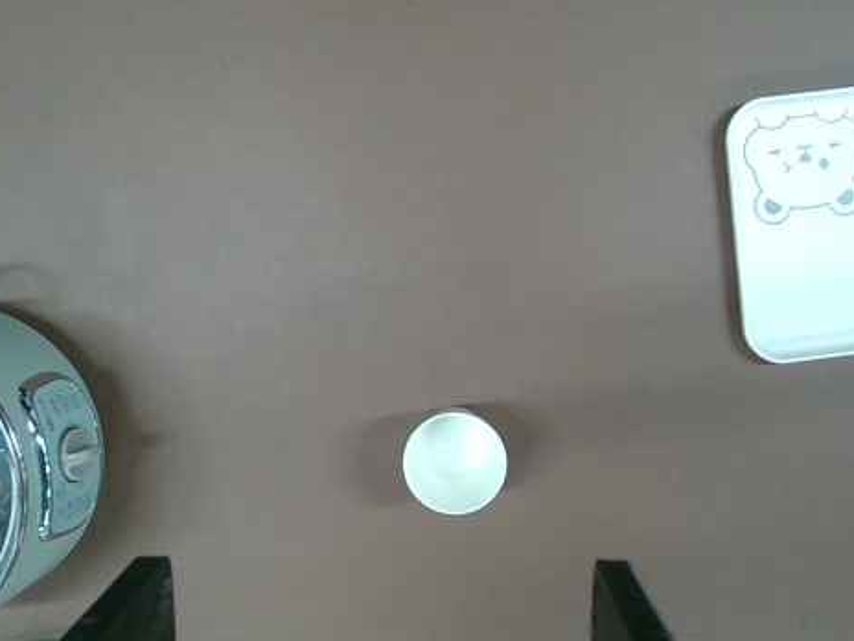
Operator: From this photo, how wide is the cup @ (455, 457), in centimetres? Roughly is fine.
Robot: ~8 cm
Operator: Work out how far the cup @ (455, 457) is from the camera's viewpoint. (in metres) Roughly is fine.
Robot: ~0.58 m
